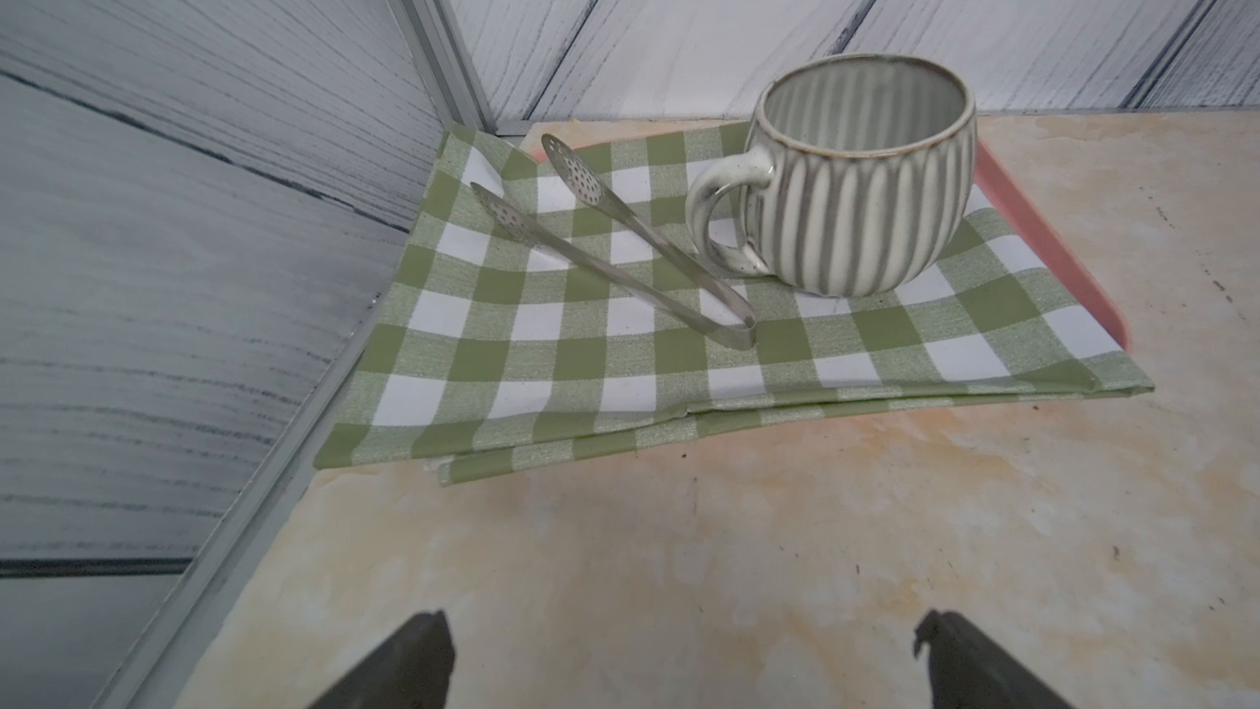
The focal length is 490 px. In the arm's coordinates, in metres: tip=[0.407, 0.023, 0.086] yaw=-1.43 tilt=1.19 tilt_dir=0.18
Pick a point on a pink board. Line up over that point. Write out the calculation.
Pink board: pixel (1045, 249)
Spot straight below the gripper: (689, 693)
Error right in the image ≈ 0.177 m
Error up in the image ≈ 0.165 m
Image right, in the arm's axes = (cos(yaw), sin(yaw)) = (cos(-1.43), sin(-1.43)) = (0.140, -0.990)
Image up, in the arm's axes = (-sin(yaw), cos(yaw)) = (0.990, 0.140)
Move = error right · image right + error up · image up = 0.177 · (0.140, -0.990) + 0.165 · (0.990, 0.140) = (0.188, -0.152) m
New position = tip + move = (0.407, 0.023) + (0.188, -0.152) = (0.595, -0.129) m
Distance to move = √(0.188² + (-0.152)²) = 0.242 m
Lined up already (within 0.02 m)? 0.242 ≥ 0.02, so no
